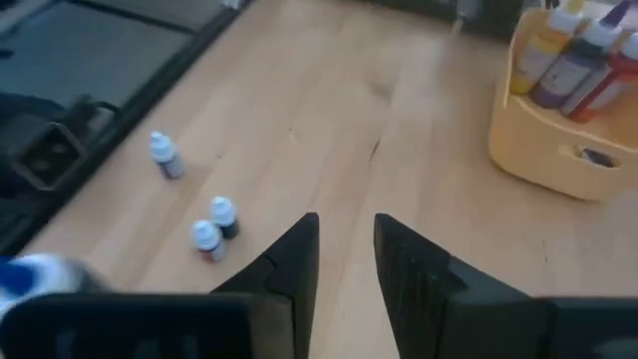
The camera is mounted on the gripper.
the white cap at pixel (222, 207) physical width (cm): 1.7
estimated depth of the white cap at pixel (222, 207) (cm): 22.0
